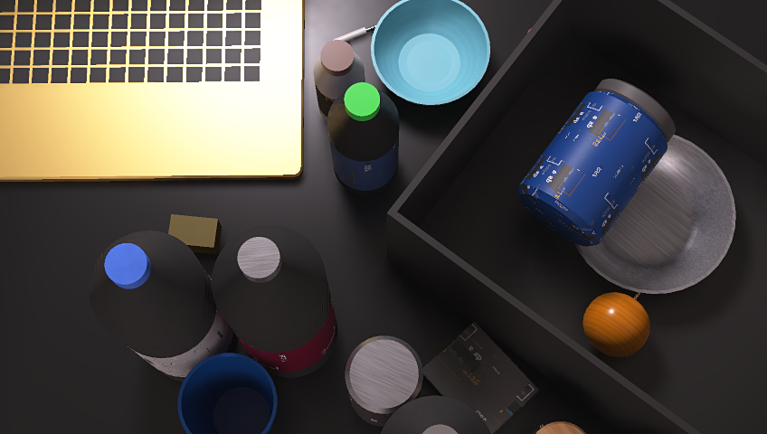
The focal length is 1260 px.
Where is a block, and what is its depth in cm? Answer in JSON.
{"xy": [197, 232], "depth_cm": 118.4}
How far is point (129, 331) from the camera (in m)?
0.94
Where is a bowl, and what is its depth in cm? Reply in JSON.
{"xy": [430, 51], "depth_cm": 125.8}
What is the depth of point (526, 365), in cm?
118.1
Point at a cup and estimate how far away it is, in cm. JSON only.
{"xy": [227, 397], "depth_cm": 117.1}
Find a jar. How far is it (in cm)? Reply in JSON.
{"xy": [597, 162], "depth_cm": 109.9}
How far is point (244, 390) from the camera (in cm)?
117.2
